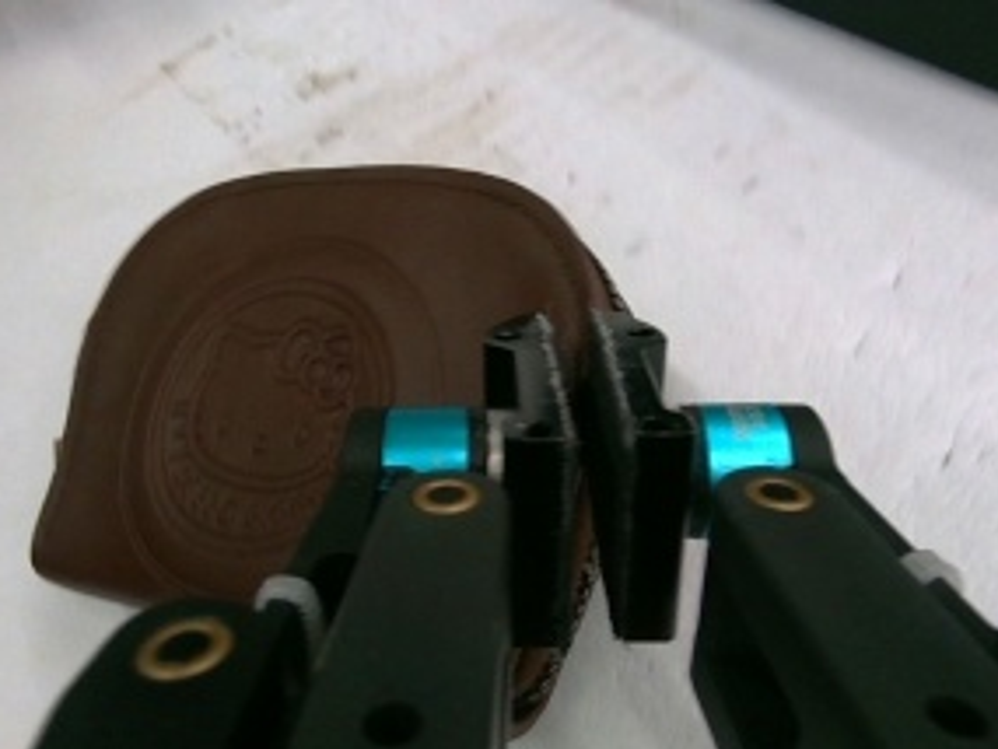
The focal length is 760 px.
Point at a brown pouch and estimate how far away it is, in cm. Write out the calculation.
Pixel: (309, 295)
Endpoints: (41, 518), (526, 193)
Size in pixels = √((526 − 41)² + (518 − 193)²) = 584 px
Actual size ≈ 11.9 cm
Distance from the camera = focal length × actual size ÷ size in pixels = 760 × 11.9 ÷ 584 = 15.5 cm
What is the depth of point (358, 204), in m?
0.162
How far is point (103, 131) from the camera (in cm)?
26.5
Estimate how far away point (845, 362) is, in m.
0.148
